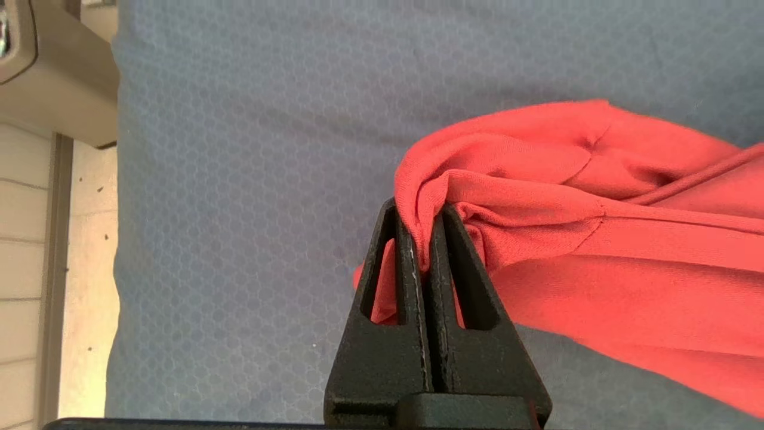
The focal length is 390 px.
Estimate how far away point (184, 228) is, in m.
0.220
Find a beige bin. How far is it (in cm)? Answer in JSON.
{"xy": [59, 75], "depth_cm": 74.5}
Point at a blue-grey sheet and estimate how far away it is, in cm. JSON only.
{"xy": [285, 93], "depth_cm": 22.4}
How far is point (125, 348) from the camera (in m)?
0.224
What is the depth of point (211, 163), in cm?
22.4
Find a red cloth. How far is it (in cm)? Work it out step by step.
Pixel: (609, 200)
Edges: (564, 334), (649, 117)
Apparent size = √((649 − 564)² + (334 − 117)²) = 233 px
Real size ≈ 9.6 cm
Distance from the camera = focal length × real size ÷ apparent size = 390 × 9.6 ÷ 233 = 16.1 cm
